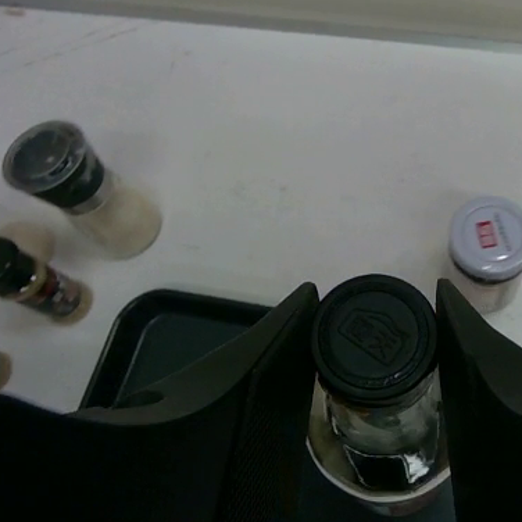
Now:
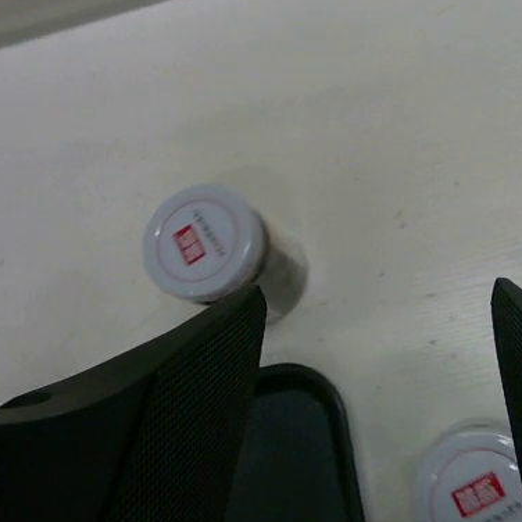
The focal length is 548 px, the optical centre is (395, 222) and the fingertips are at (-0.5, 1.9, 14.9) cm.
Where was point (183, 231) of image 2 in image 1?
[484, 223]
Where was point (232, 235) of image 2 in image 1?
[519, 243]
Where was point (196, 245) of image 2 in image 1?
[491, 236]
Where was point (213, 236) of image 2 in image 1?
[504, 236]
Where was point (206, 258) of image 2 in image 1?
[496, 248]
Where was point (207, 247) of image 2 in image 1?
[499, 241]
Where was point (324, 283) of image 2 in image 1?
out of view
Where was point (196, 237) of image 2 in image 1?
[492, 231]
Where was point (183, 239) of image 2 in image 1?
[483, 229]
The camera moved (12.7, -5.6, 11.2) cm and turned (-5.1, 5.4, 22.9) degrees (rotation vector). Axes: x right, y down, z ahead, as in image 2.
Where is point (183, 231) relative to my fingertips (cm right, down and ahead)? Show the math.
In image 1: (484, 223)
Lens distortion: small
Corrected for the turn = (484, 223) rotated by (5.1, -5.4, -22.9) degrees = (417, 151)
Parallax in x = 417 − 183 = 234 px
Pixels from centre = 417 − 395 = 22 px
Depth = (focal length × move right − pixels from centre × move ahead) ÷ parallax = (548 × 12.7 − 22 × 11.2) ÷ 234 = (6959.6 − 246.4) ÷ 234 = 6713.2 ÷ 234 = 28.7 cm
Right of the camera = (x − centre x) × depth ÷ focal length = (183 − 395) × 28.7 ÷ 548 = -11.1 cm
Down from the camera = (y − centre y) × depth ÷ focal length = (231 − 222) × 28.7 ÷ 548 = 0.5 cm
From the fingertips = (right, down, depth) − fingertips = (-11.1, 0.5, 28.7) − (-0.5, 1.9, 14.9) = (-10.6, -1.4, 13.8) cm
Would closing now pinch that exact spot? no
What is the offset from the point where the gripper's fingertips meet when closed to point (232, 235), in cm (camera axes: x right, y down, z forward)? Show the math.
In image 1: (519, 243)
Lens distortion: small
Corrected for the turn = (519, 243) rotated by (5.1, -5.4, -22.9) degrees = (456, 156)
Parallax in x = 456 − 232 = 224 px
Pixels from centre = 456 − 395 = 61 px
Depth = (focal length × move right − pixels from centre × move ahead) ÷ parallax = (548 × 12.7 − 61 × 11.2) ÷ 224 = (6959.6 − 683.2) ÷ 224 = 6276.4 ÷ 224 = 28.0 cm
Right of the camera = (x − centre x) × depth ÷ focal length = (232 − 395) × 28.0 ÷ 548 = -8.3 cm
Down from the camera = (y − centre y) × depth ÷ focal length = (235 − 222) × 28.0 ÷ 548 = 0.7 cm
From the fingertips = (right, down, depth) − fingertips = (-8.3, 0.7, 28.0) − (-0.5, 1.9, 14.9) = (-7.8, -1.2, 13.1) cm
Would closing now pinch that exact spot? no
